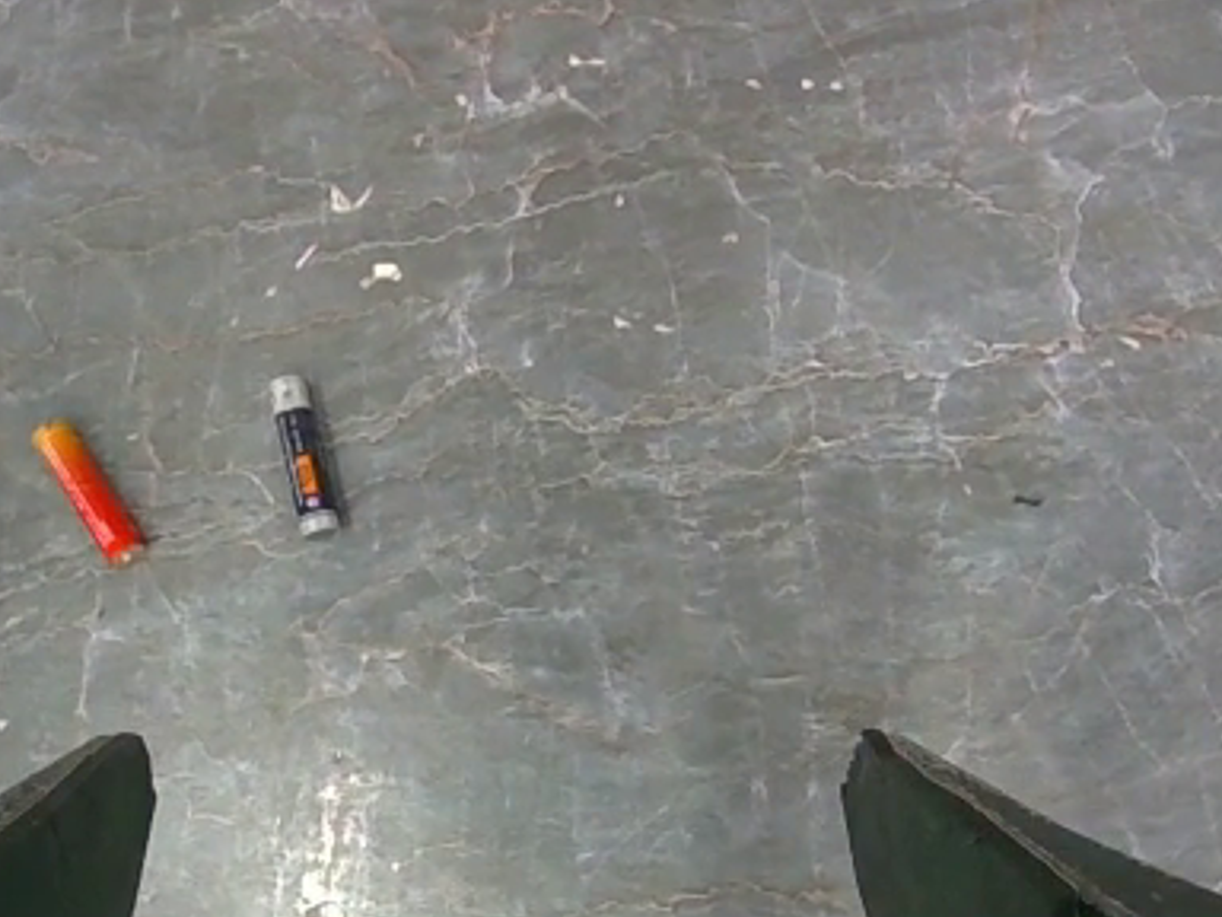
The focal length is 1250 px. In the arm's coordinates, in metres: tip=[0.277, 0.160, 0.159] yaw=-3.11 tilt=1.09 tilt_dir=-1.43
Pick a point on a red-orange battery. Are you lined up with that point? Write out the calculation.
Red-orange battery: at (58, 440)
Going straight down, the gripper lands at: (624, 809)
Offset right in the image ~ -0.145 m
Offset up in the image ~ 0.099 m
Image right, in the arm's axes = (cos(yaw), sin(yaw)) = (cos(-3.11), sin(-3.11)) = (-1.000, -0.032)
Image up, in the arm's axes = (-sin(yaw), cos(yaw)) = (0.032, -1.000)
Move = offset right * image right + offset up * image up = -0.145 * (-1.000, -0.032) + 0.099 * (0.032, -1.000) = (0.148, -0.094) m
New position = tip + move = (0.277, 0.160) + (0.148, -0.094) = (0.425, 0.066) m
Distance to move = sqrt(0.148**2 + (-0.094)**2) = 0.175 m
Lined up (within 0.02 m)? 0.175 >= 0.02, so no
